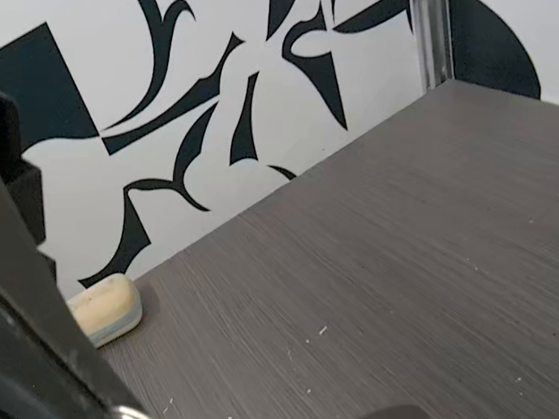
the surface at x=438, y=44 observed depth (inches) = 33.8
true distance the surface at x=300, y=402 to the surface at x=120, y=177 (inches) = 15.2
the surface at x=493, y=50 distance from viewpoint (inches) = 31.6
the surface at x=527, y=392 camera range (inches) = 16.9
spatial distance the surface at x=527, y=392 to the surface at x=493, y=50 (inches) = 19.4
